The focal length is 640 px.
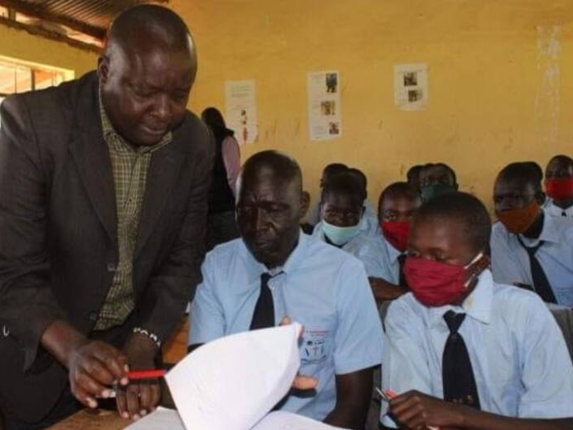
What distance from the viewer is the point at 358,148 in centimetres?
625

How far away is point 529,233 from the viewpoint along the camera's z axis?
309 cm

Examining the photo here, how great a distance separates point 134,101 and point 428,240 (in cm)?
87

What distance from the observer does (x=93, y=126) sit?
1.42 m

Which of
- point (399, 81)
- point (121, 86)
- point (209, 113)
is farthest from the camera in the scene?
point (399, 81)

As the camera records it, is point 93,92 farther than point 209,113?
No

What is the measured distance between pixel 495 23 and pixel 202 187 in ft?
16.5

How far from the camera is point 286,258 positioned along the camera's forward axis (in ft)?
5.90

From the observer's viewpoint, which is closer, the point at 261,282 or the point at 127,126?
the point at 127,126

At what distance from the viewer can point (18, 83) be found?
6191 mm

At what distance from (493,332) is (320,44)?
5005mm

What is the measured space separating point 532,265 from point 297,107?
3688 mm

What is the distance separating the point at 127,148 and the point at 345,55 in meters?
5.00

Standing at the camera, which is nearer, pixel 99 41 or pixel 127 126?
pixel 127 126

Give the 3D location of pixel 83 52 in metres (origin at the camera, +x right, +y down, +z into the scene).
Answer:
(-2.21, -1.76, 6.86)

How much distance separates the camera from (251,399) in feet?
3.11

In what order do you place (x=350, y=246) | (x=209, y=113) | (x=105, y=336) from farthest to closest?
(x=209, y=113), (x=350, y=246), (x=105, y=336)

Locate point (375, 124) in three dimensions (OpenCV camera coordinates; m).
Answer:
(0.86, -0.88, 6.19)

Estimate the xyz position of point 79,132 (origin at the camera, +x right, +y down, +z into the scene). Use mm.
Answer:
(-460, -184, 1404)

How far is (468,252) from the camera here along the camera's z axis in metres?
1.70

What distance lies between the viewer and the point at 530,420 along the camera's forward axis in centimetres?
146

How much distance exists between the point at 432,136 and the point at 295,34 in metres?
1.66

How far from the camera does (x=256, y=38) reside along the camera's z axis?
6298 mm
